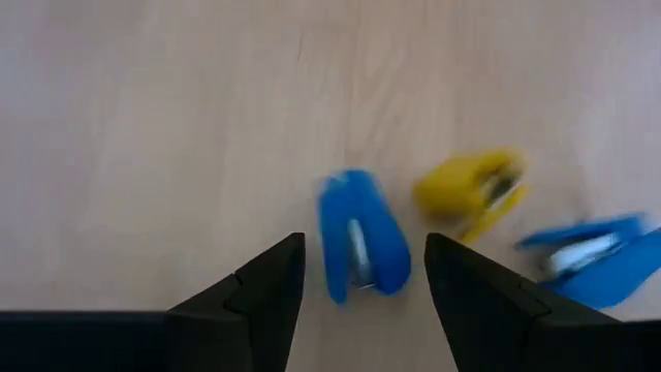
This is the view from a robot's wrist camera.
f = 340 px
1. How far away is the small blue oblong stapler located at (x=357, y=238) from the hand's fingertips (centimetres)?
0.6 cm
